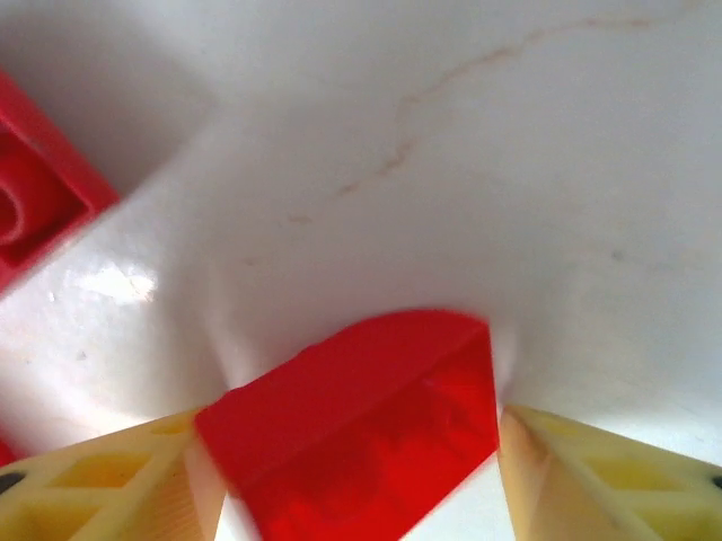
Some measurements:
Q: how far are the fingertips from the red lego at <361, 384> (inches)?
~1.0 inches
